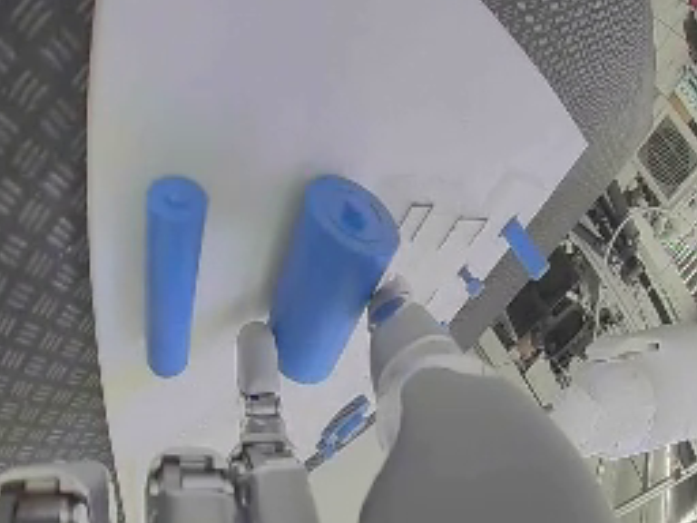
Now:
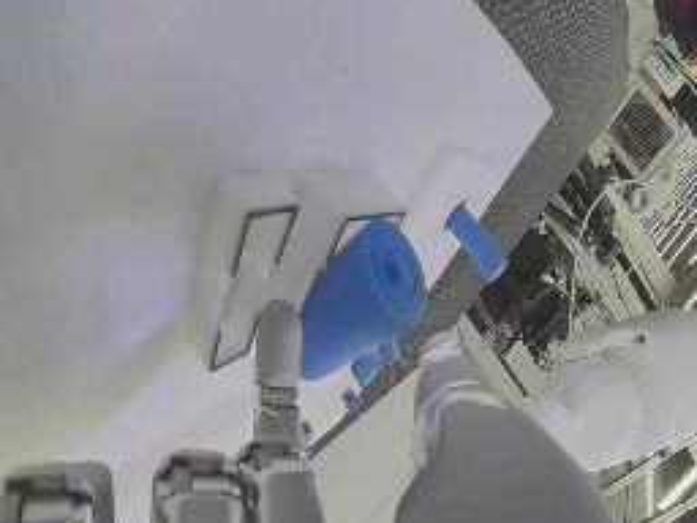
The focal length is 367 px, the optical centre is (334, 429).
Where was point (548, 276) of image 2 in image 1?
[573, 293]
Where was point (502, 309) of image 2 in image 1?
[526, 324]
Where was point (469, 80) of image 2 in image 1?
[532, 125]
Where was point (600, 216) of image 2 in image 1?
[625, 238]
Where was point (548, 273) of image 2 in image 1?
[573, 291]
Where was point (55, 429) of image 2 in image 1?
[238, 333]
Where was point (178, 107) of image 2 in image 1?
[388, 126]
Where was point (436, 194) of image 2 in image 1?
[501, 207]
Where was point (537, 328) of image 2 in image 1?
[560, 344]
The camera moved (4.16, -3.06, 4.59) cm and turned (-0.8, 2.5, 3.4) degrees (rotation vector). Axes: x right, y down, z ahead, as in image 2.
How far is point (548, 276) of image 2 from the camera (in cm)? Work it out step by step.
In image 1: (573, 293)
Lens distortion: too large to triangulate
Depth ≈ 160.5 cm
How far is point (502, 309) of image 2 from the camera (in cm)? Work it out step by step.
In image 1: (526, 324)
Lens distortion: too large to triangulate
Depth ≈ 177.4 cm
